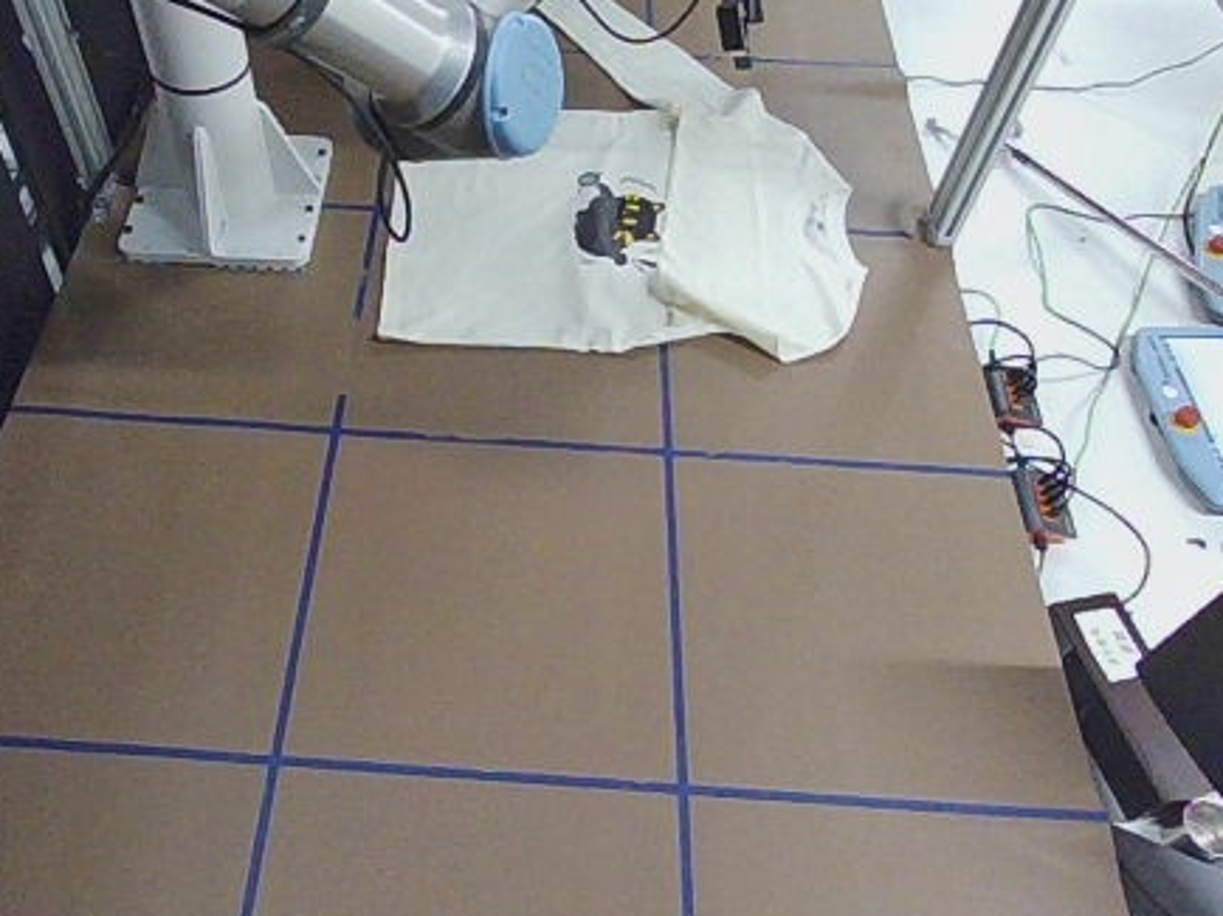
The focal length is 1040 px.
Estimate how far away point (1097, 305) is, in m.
1.516
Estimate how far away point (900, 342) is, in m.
1.339
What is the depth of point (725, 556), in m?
1.155
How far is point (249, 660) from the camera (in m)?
1.083
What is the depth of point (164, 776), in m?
1.008
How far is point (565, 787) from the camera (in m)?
1.004
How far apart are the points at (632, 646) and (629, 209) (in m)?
0.680
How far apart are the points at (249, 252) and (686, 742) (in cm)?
85.6
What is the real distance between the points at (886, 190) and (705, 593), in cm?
74.0
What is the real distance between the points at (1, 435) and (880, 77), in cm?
140.3
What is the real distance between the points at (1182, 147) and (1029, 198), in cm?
32.0
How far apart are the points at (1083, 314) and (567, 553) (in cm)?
91.1
